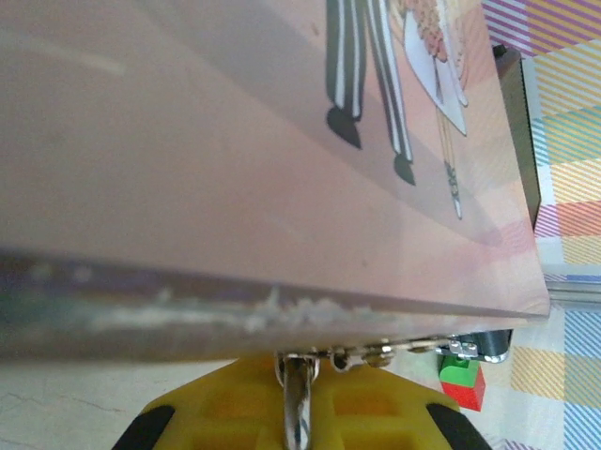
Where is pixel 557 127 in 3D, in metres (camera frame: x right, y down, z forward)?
(0.344, -0.130, 0.478)

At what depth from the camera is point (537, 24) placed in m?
0.40

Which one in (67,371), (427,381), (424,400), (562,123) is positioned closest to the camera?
(424,400)

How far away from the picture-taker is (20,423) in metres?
0.10

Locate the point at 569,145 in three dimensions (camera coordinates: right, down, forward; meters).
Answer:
(0.372, -0.109, 0.494)

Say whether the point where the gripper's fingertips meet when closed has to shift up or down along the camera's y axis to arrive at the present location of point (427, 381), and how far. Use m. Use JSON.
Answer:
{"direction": "down", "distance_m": 0.111}

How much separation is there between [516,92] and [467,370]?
298 mm

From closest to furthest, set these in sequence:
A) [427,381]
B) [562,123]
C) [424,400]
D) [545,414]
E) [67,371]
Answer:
[424,400] < [67,371] < [427,381] < [562,123] < [545,414]

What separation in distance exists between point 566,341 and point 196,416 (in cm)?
84.7

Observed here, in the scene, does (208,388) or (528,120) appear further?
(528,120)

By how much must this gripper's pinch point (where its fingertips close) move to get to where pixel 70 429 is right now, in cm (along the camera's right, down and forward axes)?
(-7.1, 2.8, 2.1)

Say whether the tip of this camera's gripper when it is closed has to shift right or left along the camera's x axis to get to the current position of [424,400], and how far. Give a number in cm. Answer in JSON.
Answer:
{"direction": "right", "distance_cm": 2.2}

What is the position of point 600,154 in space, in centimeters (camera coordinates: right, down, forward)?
(40.8, -9.6, 48.7)

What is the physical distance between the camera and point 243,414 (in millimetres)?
63

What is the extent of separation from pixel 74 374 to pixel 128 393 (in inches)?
0.82

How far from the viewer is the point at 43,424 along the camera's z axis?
10.8 cm

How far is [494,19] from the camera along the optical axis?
404 millimetres

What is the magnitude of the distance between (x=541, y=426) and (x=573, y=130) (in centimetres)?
50.4

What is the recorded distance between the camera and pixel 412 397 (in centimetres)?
6.4

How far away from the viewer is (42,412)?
108mm

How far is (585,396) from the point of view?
630mm

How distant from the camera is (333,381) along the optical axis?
7.2 centimetres

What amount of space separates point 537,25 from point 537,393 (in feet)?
2.02

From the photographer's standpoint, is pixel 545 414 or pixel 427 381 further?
pixel 545 414

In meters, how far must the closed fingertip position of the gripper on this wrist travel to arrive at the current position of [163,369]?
0.07

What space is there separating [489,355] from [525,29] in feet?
1.16

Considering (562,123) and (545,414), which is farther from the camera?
(545,414)
